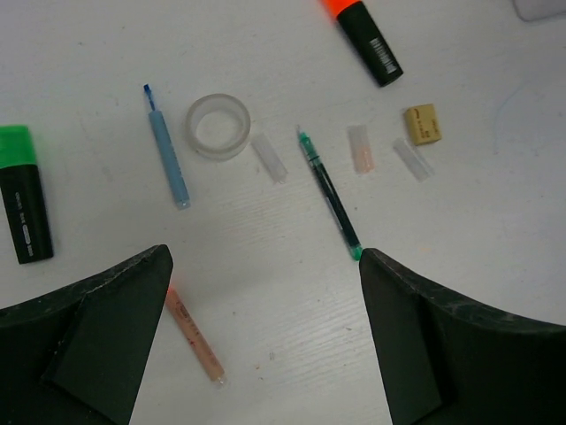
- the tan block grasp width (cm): 2.5
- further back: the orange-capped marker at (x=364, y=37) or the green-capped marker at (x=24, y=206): orange-capped marker
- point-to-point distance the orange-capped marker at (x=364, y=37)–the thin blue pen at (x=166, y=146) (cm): 19.2
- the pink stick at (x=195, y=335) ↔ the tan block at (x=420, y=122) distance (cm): 25.4
